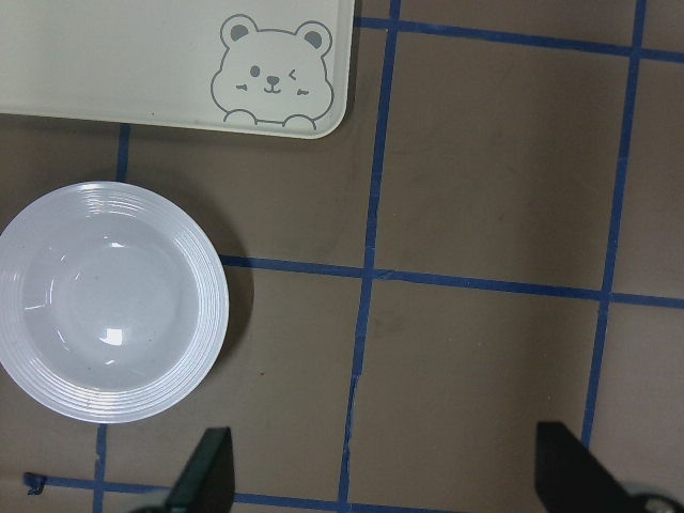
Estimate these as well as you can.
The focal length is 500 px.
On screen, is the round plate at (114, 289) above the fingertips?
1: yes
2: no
1
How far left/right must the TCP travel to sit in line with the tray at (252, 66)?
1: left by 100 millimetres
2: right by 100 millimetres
1
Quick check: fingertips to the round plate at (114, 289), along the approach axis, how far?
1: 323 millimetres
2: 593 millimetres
1
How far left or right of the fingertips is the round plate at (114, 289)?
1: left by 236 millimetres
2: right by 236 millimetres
1
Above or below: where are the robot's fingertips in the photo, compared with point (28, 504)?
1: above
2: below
1
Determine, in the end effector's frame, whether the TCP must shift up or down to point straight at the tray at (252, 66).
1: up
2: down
1
